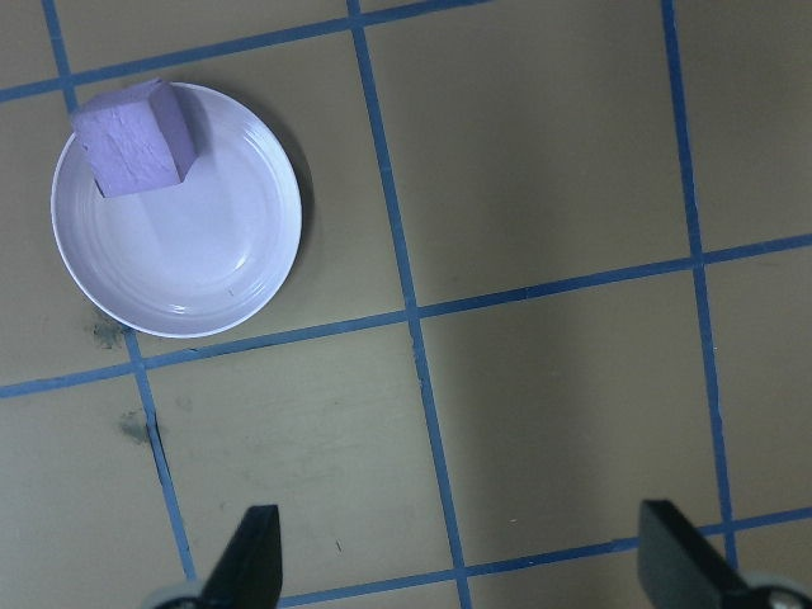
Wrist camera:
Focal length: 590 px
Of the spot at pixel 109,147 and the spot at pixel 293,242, the spot at pixel 293,242 is lower.
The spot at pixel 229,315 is 1.6 centimeters above the work surface.
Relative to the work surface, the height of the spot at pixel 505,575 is 0.0 centimeters.
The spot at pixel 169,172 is 6.0 centimeters above the work surface.
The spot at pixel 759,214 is 0.0 centimeters above the work surface.
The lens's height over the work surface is 49.0 centimeters.
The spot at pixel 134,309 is 1.6 centimeters above the work surface.
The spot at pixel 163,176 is 5.9 centimeters above the work surface.
